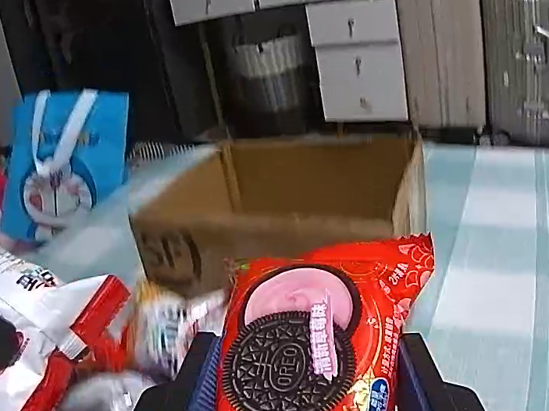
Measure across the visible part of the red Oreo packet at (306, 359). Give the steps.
Real size ≈ 4.0 cm
Endpoints: (221, 352), (395, 368)
Apparent size = √((395 − 221)² + (368 − 352)²) = 175 px
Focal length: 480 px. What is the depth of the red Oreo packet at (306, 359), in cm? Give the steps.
Distance = focal length × real size / apparent size = 480 × 4.0 / 175 = 11.0 cm
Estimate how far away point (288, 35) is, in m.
2.03
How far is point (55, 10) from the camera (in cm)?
231.0
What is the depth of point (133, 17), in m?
2.03
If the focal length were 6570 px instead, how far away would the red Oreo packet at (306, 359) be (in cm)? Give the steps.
Distance = focal length × real size / apparent size = 6570 × 4.0 / 175 = 150.2 cm
